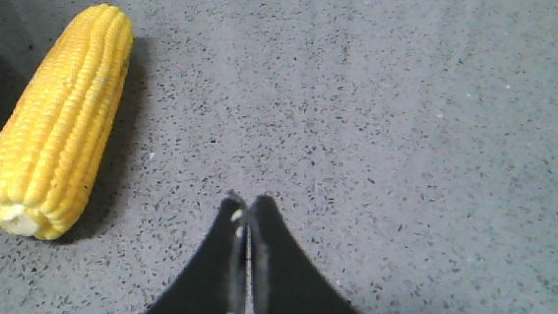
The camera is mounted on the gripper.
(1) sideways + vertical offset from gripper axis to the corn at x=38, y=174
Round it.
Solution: Left 9 centimeters / down 4 centimeters.
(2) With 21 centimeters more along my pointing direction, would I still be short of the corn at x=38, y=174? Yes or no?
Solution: No.
